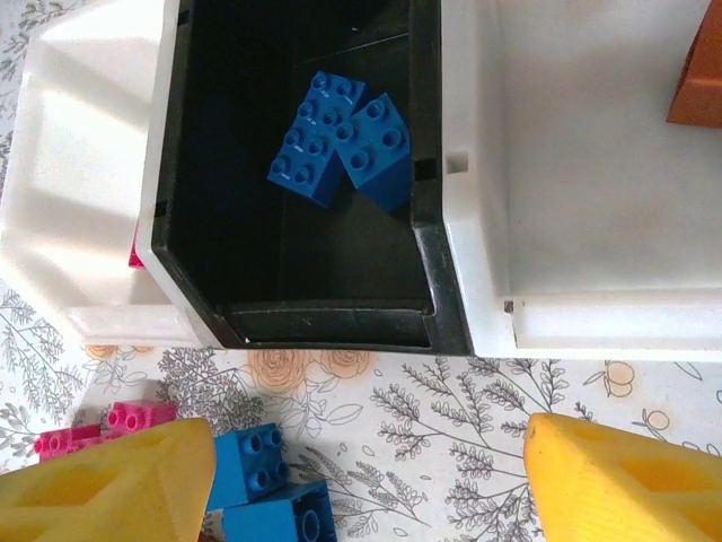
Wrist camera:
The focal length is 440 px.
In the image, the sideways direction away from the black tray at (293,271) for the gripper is right.
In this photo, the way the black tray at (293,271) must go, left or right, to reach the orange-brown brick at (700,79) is right.
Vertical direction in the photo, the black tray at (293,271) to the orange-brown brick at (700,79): up.
